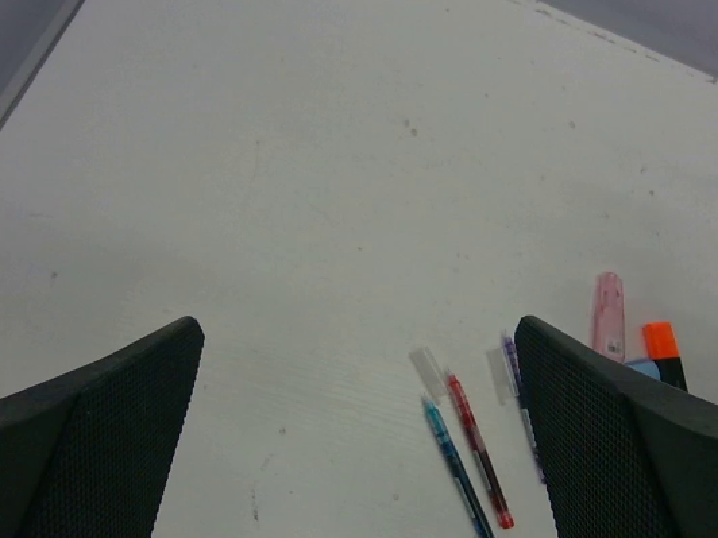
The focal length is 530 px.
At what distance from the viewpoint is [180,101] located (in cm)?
44.1

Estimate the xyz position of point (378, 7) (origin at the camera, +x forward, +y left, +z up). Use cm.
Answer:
(53.0, -2.0, 26.6)

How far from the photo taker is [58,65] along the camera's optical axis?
1.401ft

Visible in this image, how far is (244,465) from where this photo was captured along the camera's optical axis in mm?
356

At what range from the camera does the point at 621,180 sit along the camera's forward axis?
527 millimetres

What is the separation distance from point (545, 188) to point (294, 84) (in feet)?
0.835

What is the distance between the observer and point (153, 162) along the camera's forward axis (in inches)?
16.41

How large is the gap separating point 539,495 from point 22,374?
37.3 centimetres

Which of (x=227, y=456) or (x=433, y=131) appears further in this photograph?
(x=433, y=131)

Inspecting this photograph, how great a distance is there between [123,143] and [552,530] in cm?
44.3

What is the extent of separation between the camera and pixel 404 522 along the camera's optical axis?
36.6 centimetres

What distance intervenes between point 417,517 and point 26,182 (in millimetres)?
371

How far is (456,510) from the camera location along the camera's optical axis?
1.236 ft

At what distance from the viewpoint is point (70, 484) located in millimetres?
90

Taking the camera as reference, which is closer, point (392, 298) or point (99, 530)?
point (99, 530)

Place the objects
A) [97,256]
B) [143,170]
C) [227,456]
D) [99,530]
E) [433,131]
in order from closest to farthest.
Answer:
1. [99,530]
2. [227,456]
3. [97,256]
4. [143,170]
5. [433,131]

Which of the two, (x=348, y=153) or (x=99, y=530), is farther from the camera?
(x=348, y=153)

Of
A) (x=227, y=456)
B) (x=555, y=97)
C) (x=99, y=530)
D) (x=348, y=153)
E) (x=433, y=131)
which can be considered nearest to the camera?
(x=99, y=530)

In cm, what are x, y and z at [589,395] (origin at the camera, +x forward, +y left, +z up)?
(9.9, -4.4, -2.4)

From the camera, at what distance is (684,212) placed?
1.744ft

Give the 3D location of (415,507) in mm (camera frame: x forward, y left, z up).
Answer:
(371, -40, -170)

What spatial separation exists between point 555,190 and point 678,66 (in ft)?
0.920

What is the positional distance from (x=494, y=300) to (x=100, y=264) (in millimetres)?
307
